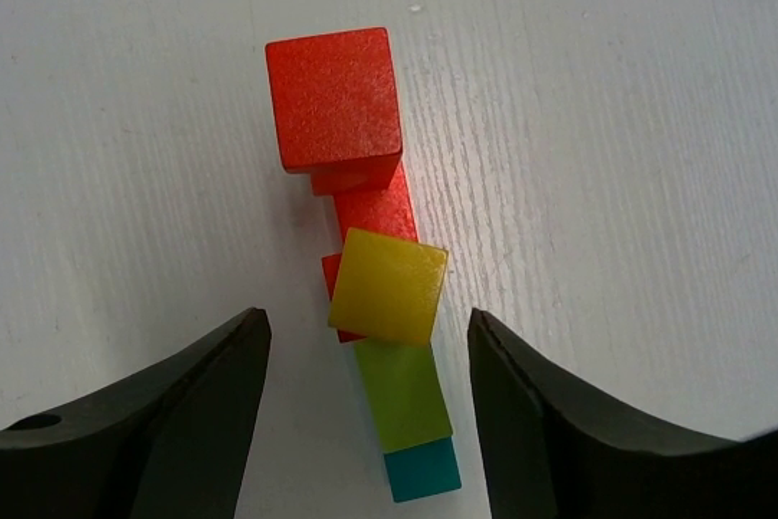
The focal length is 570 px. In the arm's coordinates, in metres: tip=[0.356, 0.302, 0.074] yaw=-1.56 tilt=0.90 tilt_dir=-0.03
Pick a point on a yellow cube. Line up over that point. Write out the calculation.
Yellow cube: pixel (389, 278)
Spot straight below the gripper: (367, 324)
Gap right in the image ≈ 0.005 m
Gap up in the image ≈ 0.012 m
Image right, in the arm's axes = (cos(yaw), sin(yaw)) = (cos(-1.56), sin(-1.56)) = (0.011, -1.000)
Image up, in the arm's axes = (-sin(yaw), cos(yaw)) = (1.000, 0.011)
Move = gap right × image right + gap up × image up = 0.005 × (0.011, -1.000) + 0.012 × (1.000, 0.011) = (0.012, -0.005) m
Target = tip + move = (0.356, 0.302) + (0.012, -0.005) = (0.368, 0.297) m
Distance to move = √(0.012² + (-0.005)²) = 0.013 m
Lined up before moving (within 0.02 m)? 0.013 < 0.02, so yes
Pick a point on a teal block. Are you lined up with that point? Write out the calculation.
Teal block: pixel (424, 469)
Spot straight below the gripper: (367, 324)
Gap right in the image ≈ 0.021 m
Gap up in the image ≈ -0.056 m
Image right, in the arm's axes = (cos(yaw), sin(yaw)) = (cos(-1.56), sin(-1.56)) = (0.011, -1.000)
Image up, in the arm's axes = (-sin(yaw), cos(yaw)) = (1.000, 0.011)
Move = gap right × image right + gap up × image up = 0.021 × (0.011, -1.000) + (-0.056) × (1.000, 0.011) = (-0.056, -0.022) m
Target = tip + move = (0.356, 0.302) + (-0.056, -0.022) = (0.300, 0.280) m
Distance to move = √((-0.056)² + (-0.022)²) = 0.060 m
Lined up (within 0.02 m)? 0.060 ≥ 0.02, so no
